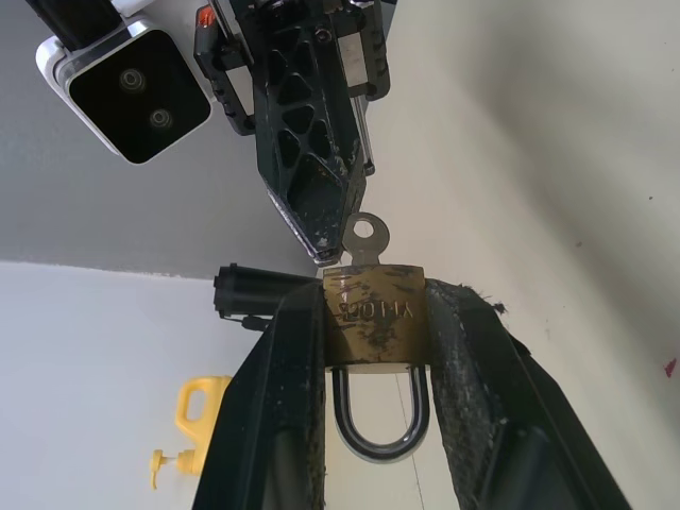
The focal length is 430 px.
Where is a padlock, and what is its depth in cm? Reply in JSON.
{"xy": [373, 317], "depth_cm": 8.9}
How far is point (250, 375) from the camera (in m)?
0.070
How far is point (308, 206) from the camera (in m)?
0.109
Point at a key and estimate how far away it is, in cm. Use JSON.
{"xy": [361, 239], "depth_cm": 10.0}
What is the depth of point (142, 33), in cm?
13.0
